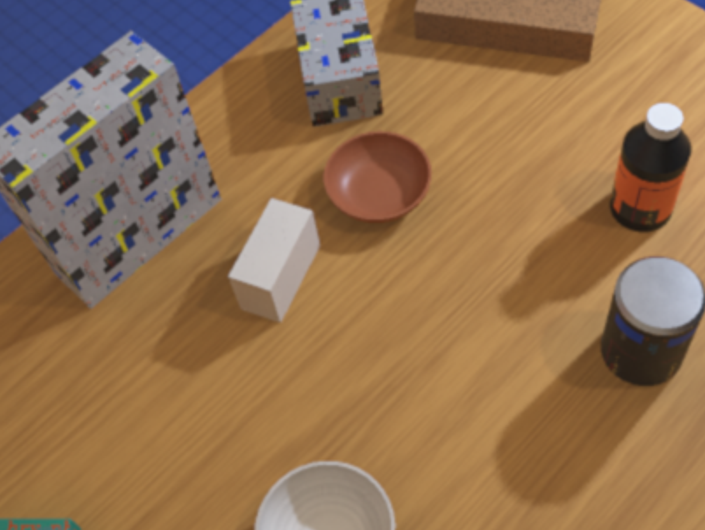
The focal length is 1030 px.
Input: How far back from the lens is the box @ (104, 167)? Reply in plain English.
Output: Close to 89.6 cm.
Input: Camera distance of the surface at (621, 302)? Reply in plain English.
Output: Depth: 83.5 cm.
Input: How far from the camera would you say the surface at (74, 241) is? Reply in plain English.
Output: I'd say 92.6 cm.
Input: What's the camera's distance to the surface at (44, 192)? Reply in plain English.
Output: Maybe 86.0 cm.
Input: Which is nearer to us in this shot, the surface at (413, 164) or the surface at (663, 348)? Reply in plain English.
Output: the surface at (663, 348)
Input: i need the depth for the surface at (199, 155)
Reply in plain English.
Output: Roughly 98.4 cm.
